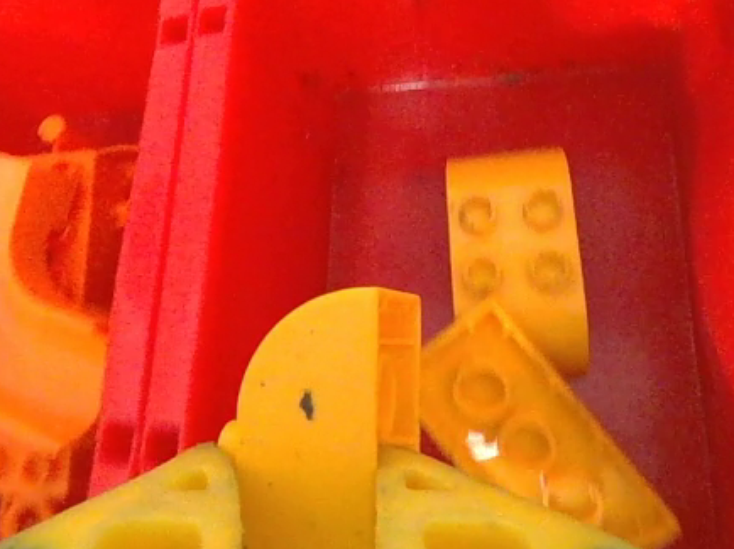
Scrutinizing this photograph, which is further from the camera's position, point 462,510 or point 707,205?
point 707,205

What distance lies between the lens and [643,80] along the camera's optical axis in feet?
0.632

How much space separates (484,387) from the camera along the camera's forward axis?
159 mm

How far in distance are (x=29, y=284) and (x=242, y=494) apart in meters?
0.106

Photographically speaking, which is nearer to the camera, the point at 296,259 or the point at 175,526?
the point at 175,526

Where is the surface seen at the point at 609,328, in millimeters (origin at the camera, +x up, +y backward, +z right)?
(-14, -180, 63)

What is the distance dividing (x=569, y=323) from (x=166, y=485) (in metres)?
0.112

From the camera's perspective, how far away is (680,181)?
0.181 metres

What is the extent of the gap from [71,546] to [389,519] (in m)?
0.032

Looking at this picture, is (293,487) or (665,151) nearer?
(293,487)

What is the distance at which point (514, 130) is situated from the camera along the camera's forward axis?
7.84 inches

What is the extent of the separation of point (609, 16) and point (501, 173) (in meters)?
0.049

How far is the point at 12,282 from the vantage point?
0.157 m

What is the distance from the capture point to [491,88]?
0.204 meters

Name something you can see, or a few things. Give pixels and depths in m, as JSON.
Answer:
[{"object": "rounded yellow lego", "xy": [315, 394], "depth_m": 0.083}]

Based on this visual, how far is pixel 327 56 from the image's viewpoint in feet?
0.617

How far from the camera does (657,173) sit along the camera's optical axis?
0.612 ft

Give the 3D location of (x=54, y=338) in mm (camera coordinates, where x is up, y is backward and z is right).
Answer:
(-16, -155, -75)
